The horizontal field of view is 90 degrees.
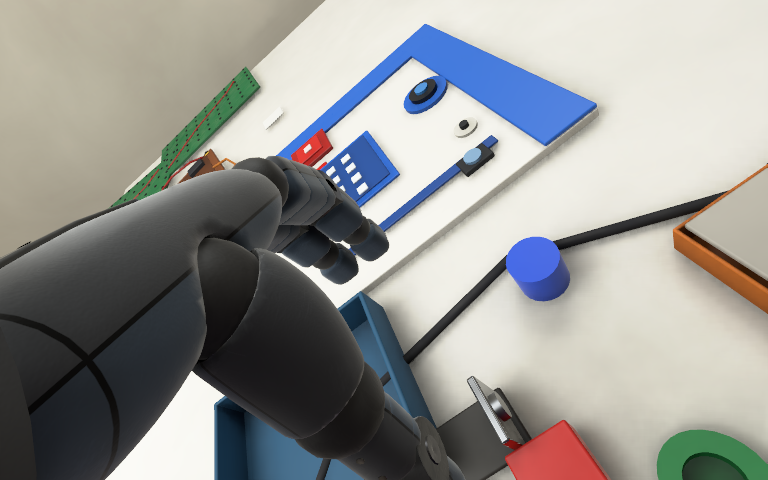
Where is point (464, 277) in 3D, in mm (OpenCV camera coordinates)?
(83, 39, 397)

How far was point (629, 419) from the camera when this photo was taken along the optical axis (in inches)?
10.34

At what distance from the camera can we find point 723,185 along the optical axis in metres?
0.307

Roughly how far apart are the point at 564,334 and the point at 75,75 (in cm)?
167.0

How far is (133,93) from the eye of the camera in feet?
4.550

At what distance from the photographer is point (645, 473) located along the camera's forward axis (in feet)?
0.801

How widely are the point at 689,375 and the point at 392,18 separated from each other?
2.839 ft

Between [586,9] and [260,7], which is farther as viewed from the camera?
[260,7]

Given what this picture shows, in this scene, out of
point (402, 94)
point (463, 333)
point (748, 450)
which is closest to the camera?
point (748, 450)

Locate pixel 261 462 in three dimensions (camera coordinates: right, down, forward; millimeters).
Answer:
(-130, 237, 410)

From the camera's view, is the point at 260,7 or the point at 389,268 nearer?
the point at 389,268

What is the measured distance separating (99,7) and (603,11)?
4.771 feet

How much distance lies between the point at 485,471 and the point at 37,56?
1.705m

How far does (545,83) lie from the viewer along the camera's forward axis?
0.455 m

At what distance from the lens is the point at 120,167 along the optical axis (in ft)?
4.994

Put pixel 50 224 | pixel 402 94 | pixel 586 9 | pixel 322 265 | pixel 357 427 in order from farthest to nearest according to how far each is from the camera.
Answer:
1. pixel 50 224
2. pixel 402 94
3. pixel 586 9
4. pixel 322 265
5. pixel 357 427

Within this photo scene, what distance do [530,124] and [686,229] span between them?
0.201m

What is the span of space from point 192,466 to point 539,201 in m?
0.510

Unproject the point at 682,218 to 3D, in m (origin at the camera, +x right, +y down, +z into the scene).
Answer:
(0.241, -0.017, 0.311)

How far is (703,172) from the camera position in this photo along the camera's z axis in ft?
1.052

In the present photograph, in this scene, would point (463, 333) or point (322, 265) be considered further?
point (463, 333)

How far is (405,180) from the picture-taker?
0.515 metres

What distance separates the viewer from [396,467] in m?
0.092
